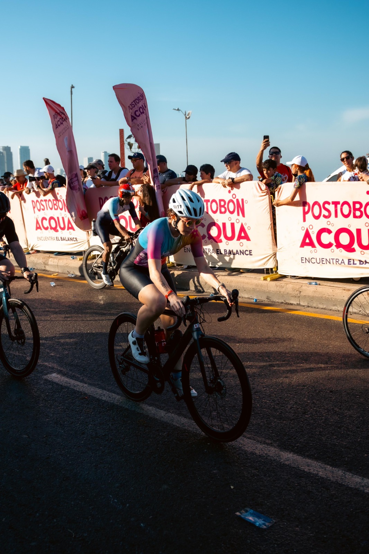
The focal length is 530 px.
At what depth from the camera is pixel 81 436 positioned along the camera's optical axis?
13.7 feet

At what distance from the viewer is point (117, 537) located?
2924mm

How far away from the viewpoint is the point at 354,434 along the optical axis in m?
4.00

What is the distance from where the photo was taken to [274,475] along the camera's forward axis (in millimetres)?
3508

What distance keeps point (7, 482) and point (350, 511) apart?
2194mm

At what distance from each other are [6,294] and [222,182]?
528cm

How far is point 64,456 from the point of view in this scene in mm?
3854

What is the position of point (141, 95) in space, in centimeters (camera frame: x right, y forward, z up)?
(-84, 1025, 350)

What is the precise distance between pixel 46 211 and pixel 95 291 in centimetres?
491

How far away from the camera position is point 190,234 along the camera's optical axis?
4336mm

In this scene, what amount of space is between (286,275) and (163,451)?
583 cm

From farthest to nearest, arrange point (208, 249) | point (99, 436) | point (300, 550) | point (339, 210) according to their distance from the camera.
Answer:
point (208, 249)
point (339, 210)
point (99, 436)
point (300, 550)

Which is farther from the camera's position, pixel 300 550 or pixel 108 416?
pixel 108 416

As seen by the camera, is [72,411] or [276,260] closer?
[72,411]

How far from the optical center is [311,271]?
8852 millimetres

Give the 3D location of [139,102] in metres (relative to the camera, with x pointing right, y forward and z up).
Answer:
(-0.86, 10.27, 3.37)

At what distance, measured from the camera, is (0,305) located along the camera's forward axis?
559 cm

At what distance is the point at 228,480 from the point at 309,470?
552 mm

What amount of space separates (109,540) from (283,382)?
2.61m

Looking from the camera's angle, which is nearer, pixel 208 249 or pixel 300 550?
pixel 300 550

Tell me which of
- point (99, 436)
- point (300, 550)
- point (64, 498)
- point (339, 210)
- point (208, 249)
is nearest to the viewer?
point (300, 550)

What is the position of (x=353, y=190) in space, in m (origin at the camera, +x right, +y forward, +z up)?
(2.60, 8.16, 1.32)

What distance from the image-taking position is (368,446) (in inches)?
151
